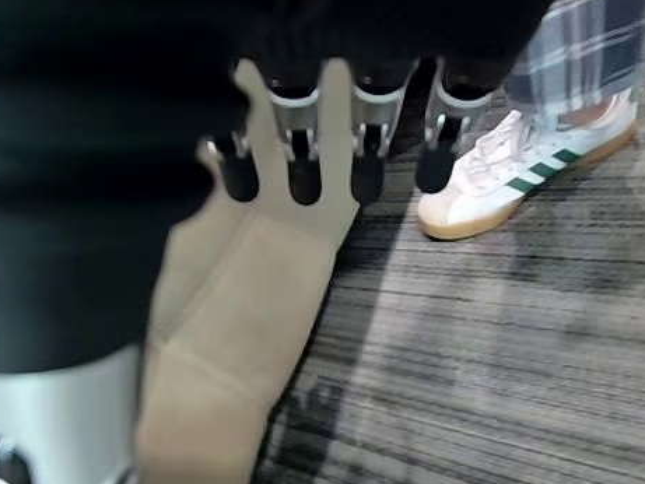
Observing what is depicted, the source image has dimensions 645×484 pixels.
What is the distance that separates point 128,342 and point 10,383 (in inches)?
0.58

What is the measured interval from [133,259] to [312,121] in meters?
0.116

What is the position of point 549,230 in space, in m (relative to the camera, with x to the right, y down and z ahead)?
(0.275, -0.014, 0.526)

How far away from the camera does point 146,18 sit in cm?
5.0

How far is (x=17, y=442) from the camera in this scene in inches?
2.41

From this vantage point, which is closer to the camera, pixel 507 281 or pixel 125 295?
pixel 125 295

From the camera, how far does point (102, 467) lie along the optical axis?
0.224 feet

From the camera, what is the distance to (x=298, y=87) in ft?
0.480

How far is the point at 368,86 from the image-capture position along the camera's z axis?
147 mm

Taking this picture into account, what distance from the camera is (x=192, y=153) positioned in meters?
0.063

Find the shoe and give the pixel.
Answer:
[530, 164]

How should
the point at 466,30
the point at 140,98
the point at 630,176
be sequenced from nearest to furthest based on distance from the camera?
the point at 140,98
the point at 466,30
the point at 630,176

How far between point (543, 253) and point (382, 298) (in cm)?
20.4

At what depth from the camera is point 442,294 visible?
1.791 ft

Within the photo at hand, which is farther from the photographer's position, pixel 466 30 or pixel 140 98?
pixel 466 30

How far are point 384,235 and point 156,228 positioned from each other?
0.599m

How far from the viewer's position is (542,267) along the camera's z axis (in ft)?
1.656

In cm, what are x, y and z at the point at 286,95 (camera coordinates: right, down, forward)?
(-1.2, -4.8, 15.0)
